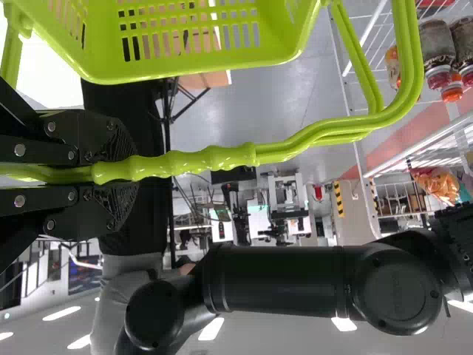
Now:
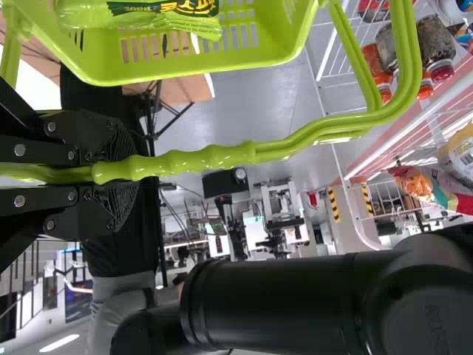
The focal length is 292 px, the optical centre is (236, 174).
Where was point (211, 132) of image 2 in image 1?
[224, 118]
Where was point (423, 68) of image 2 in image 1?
[457, 70]
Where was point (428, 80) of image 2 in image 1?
[458, 83]
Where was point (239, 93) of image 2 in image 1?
[255, 81]
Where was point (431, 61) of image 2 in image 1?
[465, 64]
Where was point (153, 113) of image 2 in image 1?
[170, 96]
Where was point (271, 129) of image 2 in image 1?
[284, 119]
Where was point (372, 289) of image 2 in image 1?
moved
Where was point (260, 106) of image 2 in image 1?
[275, 95]
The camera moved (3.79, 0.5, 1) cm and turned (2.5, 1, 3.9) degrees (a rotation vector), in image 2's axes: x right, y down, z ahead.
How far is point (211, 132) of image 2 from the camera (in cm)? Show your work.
In image 1: (224, 118)
Lens distortion: small
Without the rotation = (224, 118) rotated by (-2.5, -1, -3.9) degrees = (216, 132)
Disparity in x = 216 - 211 = 5 px, too small to triangulate
Depth by eye: about 265.2 cm
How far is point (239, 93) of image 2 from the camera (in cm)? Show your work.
In image 1: (255, 81)
Lens distortion: small
Without the rotation = (255, 81) rotated by (-2.5, -1, -3.9) degrees = (244, 94)
Disparity in x = 244 - 239 = 5 px, too small to triangulate
Depth by eye: about 210.0 cm
